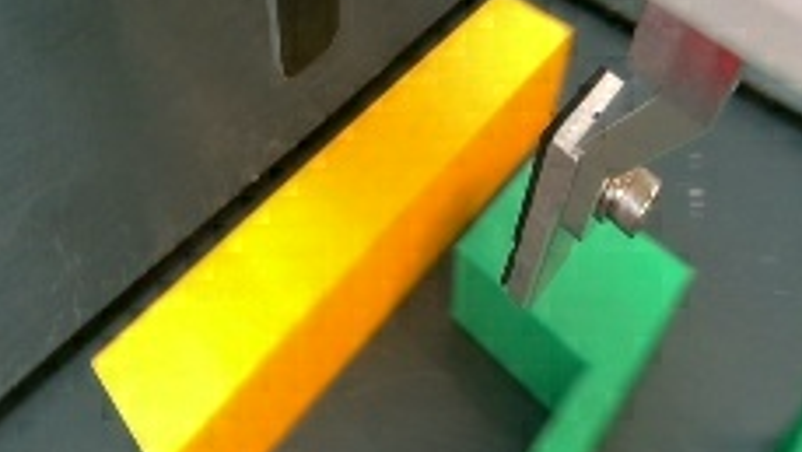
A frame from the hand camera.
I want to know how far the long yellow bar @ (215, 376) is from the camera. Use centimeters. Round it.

The long yellow bar @ (215, 376) lies at roughly 16 centimeters from the camera.

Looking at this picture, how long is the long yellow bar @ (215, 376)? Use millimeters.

The longest side of the long yellow bar @ (215, 376) is approximately 196 millimeters.

